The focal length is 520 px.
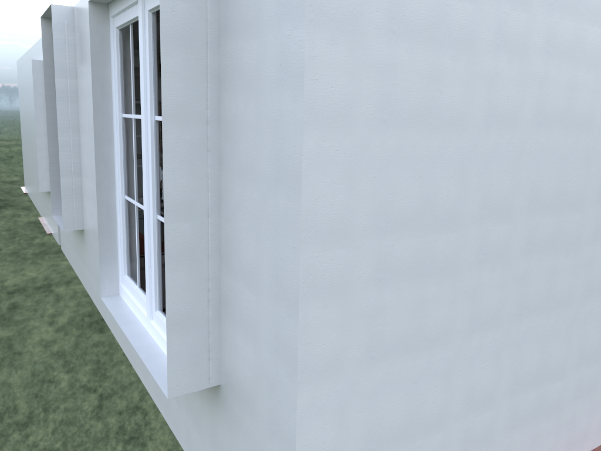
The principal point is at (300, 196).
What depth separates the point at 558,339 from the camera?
279 centimetres

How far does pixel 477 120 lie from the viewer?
2.19 metres

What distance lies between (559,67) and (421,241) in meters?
1.11

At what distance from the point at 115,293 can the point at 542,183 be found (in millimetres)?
2857

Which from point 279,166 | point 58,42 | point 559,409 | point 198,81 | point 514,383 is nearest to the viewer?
point 279,166

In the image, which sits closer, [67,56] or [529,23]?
[529,23]

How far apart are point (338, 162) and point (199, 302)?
103 cm

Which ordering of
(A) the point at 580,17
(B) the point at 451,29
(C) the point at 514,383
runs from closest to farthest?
(B) the point at 451,29 < (A) the point at 580,17 < (C) the point at 514,383

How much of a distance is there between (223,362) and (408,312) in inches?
36.8

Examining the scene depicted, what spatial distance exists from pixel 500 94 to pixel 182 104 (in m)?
1.37

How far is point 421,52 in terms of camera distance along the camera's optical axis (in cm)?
197

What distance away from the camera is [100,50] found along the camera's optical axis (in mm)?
3408

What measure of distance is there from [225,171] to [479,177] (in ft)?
3.64

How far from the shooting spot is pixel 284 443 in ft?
6.60

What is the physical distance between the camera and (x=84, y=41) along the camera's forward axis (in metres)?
4.89

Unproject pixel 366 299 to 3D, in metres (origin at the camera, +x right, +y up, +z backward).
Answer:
(0.26, -0.40, -2.01)

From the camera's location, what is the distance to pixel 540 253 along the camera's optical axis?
258 centimetres

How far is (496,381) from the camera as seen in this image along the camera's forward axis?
2548 millimetres

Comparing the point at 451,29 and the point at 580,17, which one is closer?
the point at 451,29

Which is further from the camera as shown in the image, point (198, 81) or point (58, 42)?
point (58, 42)

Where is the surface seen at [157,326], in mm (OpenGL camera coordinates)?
(-817, -745, -2971)

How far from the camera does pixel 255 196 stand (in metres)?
2.08

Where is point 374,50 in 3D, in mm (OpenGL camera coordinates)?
(262, 520, -1850)
